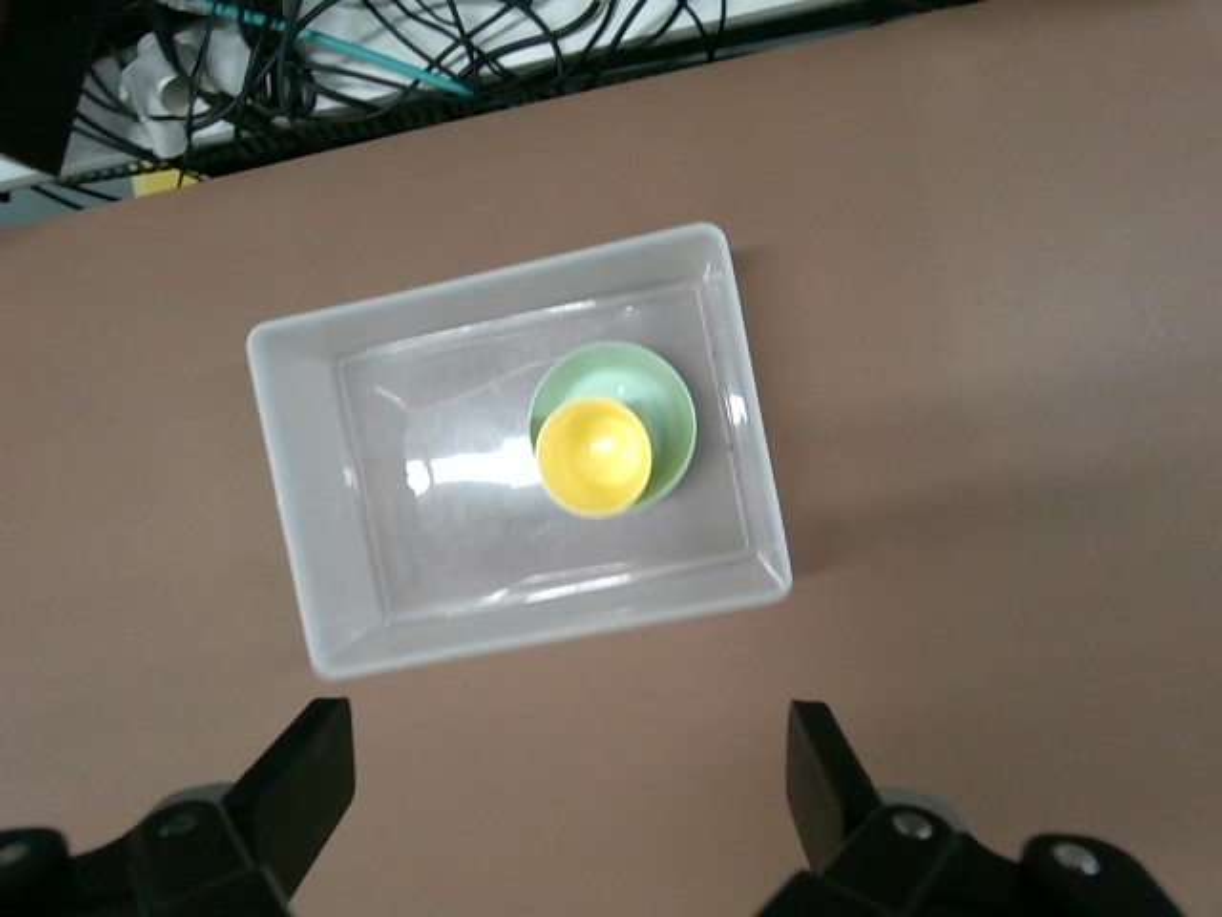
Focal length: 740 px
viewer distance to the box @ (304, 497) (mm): 507
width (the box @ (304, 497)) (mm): 320
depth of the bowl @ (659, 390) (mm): 545
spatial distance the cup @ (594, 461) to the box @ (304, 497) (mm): 203
